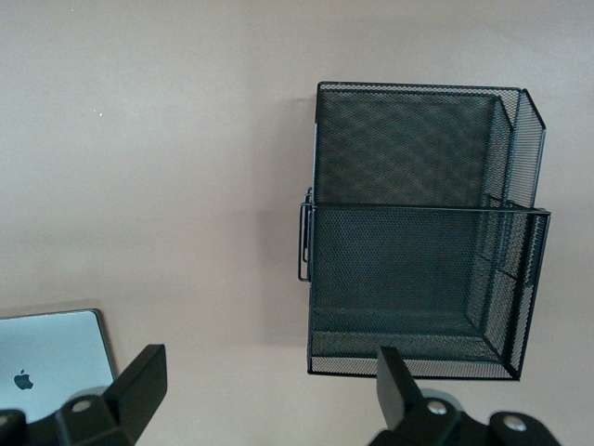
Q1. Determine the left-right offset of the basket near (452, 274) from the fingertips. Answer in a sentence.
A1. Measured left/right from the fingertips, the basket sits 24.3 cm right.

